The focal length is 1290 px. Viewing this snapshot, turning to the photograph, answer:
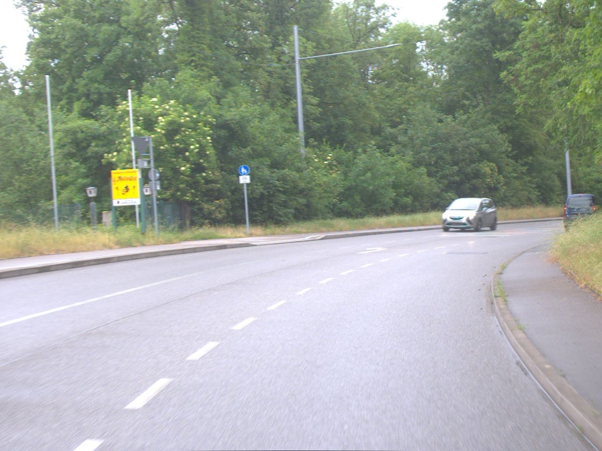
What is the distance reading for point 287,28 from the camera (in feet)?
256

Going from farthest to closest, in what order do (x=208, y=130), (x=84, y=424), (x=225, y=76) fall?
(x=225, y=76), (x=208, y=130), (x=84, y=424)

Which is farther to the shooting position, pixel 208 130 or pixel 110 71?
pixel 110 71

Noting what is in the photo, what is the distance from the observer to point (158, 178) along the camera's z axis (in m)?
53.5

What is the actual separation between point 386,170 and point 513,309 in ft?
199

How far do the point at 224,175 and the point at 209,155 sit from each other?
1127mm

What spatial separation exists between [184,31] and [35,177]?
11.0 metres

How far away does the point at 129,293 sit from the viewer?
67.9 feet

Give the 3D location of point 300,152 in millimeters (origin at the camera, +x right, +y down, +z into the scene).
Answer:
(-43, -3429, 60849)

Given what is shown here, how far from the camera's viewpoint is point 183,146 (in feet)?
175

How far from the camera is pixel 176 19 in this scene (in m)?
65.2

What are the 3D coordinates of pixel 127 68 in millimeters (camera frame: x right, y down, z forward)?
(-9011, -8136, 66925)

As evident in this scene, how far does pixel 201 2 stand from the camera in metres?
62.0

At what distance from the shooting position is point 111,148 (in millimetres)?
54148

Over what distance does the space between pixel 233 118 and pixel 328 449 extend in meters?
47.7

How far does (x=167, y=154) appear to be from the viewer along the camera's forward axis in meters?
53.2

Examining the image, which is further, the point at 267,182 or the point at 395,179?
the point at 395,179

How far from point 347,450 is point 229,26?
60279mm

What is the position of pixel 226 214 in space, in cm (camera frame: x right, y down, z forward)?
(-315, -45, 5447)

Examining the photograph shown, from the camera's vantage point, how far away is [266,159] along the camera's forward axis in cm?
5822

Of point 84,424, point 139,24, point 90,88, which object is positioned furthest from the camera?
point 90,88

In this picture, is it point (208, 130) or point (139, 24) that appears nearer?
point (208, 130)

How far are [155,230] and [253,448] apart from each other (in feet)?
117
